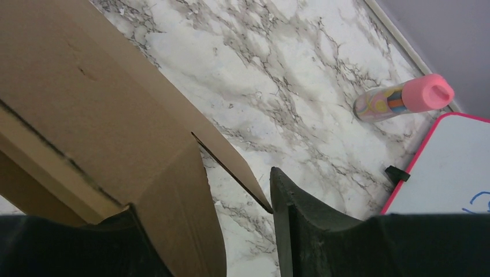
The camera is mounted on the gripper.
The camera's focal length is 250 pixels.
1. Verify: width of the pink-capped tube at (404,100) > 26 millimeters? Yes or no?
Yes
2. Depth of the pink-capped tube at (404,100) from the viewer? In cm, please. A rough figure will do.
Roughly 31 centimeters from the viewpoint.
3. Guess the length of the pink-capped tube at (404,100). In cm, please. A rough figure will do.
It measures roughly 13 centimeters.
